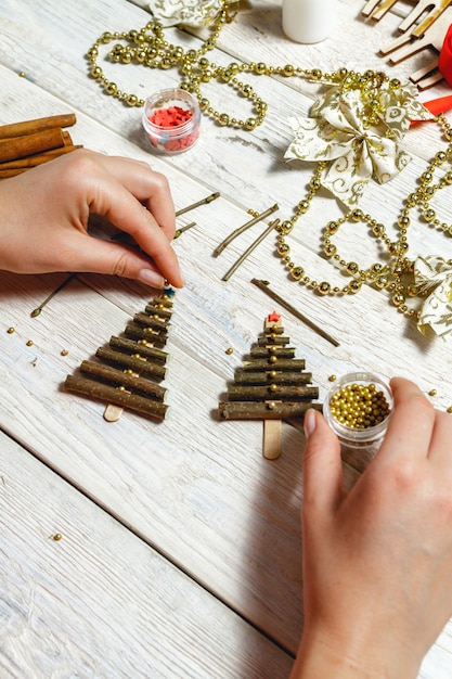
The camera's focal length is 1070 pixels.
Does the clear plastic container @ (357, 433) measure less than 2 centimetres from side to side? nope
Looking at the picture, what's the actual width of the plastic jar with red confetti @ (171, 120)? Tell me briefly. Probably around 4.7 centimetres.
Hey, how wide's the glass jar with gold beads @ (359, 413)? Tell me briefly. Close to 4.1 centimetres.
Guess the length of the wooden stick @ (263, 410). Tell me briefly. It comes to about 6.5 centimetres.
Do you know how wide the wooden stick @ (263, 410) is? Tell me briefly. Roughly 1.0 centimetres.
